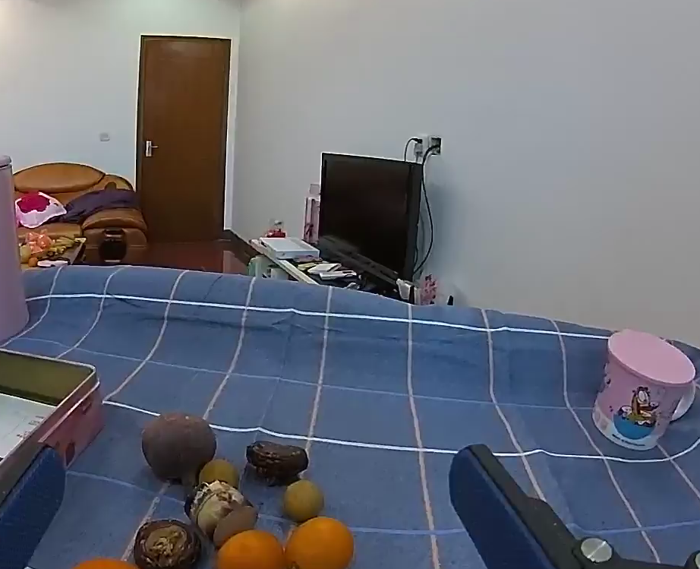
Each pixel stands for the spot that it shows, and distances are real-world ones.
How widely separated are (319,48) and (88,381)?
8.972 feet

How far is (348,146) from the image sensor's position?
7.809ft

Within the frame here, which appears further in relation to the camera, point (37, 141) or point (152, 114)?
point (152, 114)

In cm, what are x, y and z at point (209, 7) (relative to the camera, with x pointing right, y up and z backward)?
(-122.2, 273.5, -384.2)

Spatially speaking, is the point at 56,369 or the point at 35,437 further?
the point at 56,369

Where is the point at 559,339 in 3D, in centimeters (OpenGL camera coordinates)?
(23.9, -5.8, -48.7)

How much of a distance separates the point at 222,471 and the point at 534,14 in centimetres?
153.7

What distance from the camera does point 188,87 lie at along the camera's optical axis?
3962 mm

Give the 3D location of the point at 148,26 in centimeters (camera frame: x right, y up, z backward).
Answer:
(-175.5, 247.4, -360.8)

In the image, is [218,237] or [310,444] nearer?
[310,444]

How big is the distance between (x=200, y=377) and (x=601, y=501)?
1.228 ft

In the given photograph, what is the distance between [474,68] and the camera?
1.518 metres

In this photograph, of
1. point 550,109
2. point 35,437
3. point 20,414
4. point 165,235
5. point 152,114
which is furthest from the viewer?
point 165,235

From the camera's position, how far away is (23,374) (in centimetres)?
32.1

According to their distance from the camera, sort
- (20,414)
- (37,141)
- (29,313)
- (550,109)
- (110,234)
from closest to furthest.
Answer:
(20,414), (29,313), (550,109), (110,234), (37,141)

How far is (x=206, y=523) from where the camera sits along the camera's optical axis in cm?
22.4

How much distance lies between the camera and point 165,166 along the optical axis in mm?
4049

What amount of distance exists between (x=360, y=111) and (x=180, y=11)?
9.182 ft

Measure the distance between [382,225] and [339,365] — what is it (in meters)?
1.453

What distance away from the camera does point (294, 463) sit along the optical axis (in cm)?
29.1

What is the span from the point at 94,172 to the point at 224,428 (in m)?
3.903

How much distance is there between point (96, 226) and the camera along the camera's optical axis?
2965 millimetres

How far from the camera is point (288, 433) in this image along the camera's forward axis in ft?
1.160
